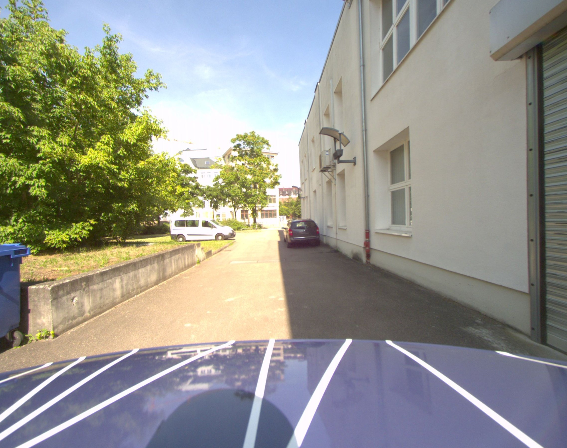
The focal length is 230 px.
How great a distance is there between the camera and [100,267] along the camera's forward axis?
4.58 m

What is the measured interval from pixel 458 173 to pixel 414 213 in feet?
4.01

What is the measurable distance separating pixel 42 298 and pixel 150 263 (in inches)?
96.2

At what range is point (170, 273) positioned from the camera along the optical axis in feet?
20.4

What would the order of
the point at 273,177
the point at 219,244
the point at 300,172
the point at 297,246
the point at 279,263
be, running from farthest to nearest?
the point at 273,177, the point at 300,172, the point at 219,244, the point at 297,246, the point at 279,263

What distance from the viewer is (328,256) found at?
9550mm

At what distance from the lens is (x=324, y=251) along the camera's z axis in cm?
1072

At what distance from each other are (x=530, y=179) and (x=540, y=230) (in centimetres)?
56

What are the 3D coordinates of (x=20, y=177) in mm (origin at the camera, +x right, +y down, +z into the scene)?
(-5748, -1016, 4683)

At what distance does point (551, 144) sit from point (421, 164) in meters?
2.04

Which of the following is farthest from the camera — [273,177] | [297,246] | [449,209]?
[273,177]

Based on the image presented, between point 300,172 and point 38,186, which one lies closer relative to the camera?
point 38,186

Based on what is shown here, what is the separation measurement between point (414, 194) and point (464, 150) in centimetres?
131

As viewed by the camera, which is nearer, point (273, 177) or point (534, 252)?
point (534, 252)

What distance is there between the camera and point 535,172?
2.56 metres

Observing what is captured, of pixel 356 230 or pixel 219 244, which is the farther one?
pixel 219 244

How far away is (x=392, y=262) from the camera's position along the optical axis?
5715mm

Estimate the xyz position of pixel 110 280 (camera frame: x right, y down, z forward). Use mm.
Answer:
(-3112, 1010, 3913)

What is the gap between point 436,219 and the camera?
4.08 metres

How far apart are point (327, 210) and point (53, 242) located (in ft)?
34.0

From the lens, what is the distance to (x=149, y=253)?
21.1ft

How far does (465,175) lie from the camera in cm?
346

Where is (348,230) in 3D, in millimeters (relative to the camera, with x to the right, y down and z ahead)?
(2378, 246, 8452)
